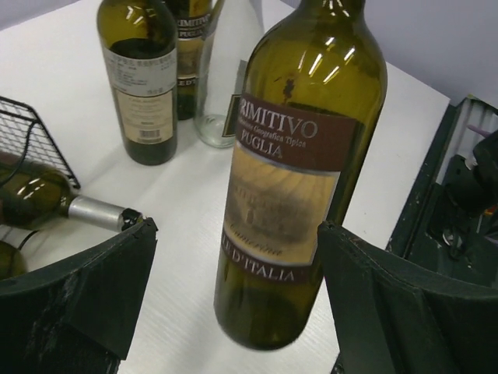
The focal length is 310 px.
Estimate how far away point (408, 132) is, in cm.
57.8
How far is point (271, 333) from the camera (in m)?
0.19
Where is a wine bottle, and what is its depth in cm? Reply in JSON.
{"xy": [234, 30], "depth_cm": 32.1}
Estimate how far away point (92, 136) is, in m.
0.43
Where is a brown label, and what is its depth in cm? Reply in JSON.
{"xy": [296, 138], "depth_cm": 13.6}
